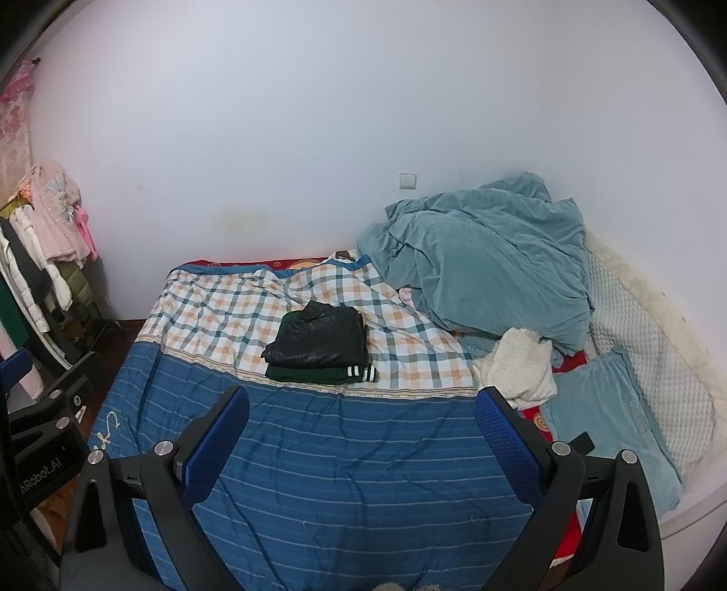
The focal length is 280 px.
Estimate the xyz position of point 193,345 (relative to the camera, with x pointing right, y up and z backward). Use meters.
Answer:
(-0.619, -0.127, -0.896)

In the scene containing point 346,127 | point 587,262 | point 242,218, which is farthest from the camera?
point 242,218

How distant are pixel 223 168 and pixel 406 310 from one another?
101.2 centimetres

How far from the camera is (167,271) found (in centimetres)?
133.6

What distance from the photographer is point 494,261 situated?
83.6cm

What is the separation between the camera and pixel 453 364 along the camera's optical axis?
86.4cm

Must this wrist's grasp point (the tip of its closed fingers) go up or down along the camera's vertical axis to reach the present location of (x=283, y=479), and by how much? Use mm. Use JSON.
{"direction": "down", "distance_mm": 375}

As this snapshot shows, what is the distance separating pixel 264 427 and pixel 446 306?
26.59 inches

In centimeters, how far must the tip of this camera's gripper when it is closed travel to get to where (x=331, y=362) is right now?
67.1

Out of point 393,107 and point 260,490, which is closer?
point 260,490

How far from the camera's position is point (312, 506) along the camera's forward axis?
0.530m

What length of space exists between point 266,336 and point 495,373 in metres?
0.766

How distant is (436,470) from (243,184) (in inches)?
51.54

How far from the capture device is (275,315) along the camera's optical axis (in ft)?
3.408

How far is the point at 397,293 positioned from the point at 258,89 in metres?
1.034

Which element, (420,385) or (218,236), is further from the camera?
(218,236)

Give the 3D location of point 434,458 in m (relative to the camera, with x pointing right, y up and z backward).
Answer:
(0.184, -0.375, -0.633)

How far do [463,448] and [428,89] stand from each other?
129.3 centimetres

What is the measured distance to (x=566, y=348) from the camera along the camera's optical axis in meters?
0.801

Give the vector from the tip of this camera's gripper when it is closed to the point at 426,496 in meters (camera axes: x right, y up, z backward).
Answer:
(0.151, -0.404, -0.420)

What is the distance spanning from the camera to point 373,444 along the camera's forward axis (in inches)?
26.16

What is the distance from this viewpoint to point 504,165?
108.3 cm

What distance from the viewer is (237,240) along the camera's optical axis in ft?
4.216

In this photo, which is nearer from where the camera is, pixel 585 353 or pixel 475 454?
pixel 475 454

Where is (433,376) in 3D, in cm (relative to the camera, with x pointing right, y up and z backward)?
(22.1, -20.3, -83.4)

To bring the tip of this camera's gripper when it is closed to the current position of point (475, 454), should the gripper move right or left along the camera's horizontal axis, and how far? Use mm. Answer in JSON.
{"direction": "right", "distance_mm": 299}

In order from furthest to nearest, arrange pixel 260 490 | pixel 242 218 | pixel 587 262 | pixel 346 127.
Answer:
pixel 242 218 → pixel 346 127 → pixel 587 262 → pixel 260 490
